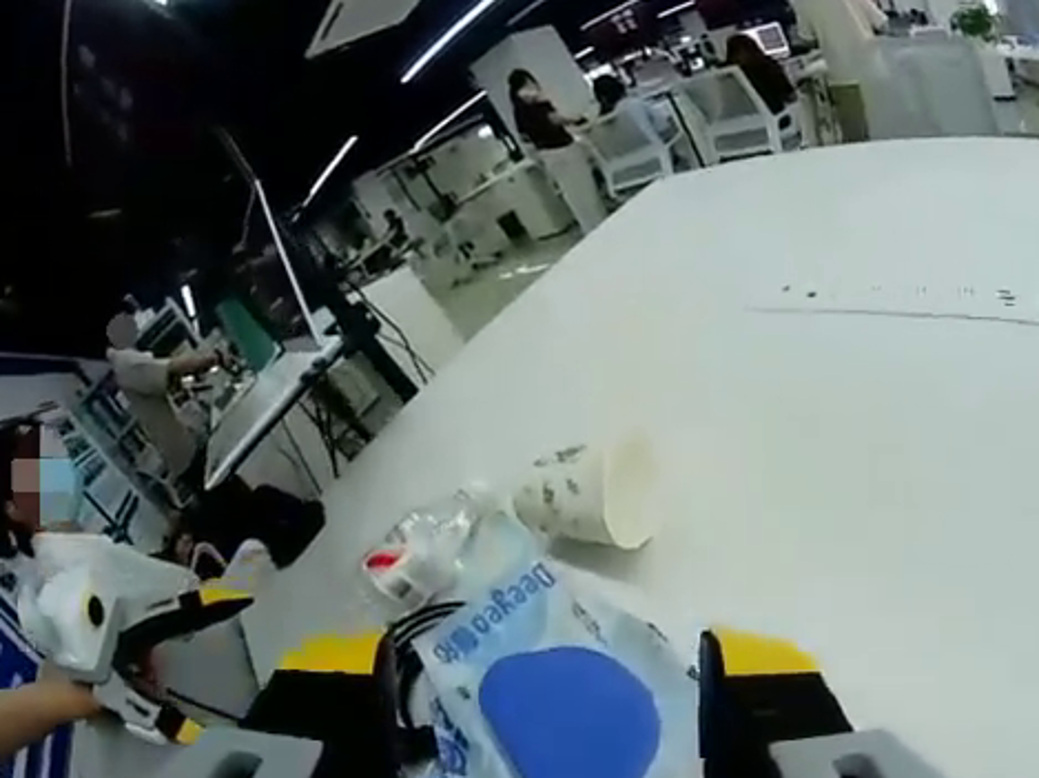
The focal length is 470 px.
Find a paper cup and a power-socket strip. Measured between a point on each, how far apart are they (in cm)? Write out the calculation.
Paper cup: at (585, 493), depth: about 26.3 cm
Power-socket strip: at (811, 295), depth: about 37.3 cm
Offset in the image plane: about 28.0 cm
Depth offset = 37.3 - 26.3 = 11.0 cm
Straight-line distance = sqrt(offset in the image plane^2 + depth offset^2) = sqrt(28.0^2 + 11.0^2) = 30.1 cm
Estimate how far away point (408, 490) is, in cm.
49.1
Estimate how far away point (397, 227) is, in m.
4.707
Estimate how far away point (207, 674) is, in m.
0.344
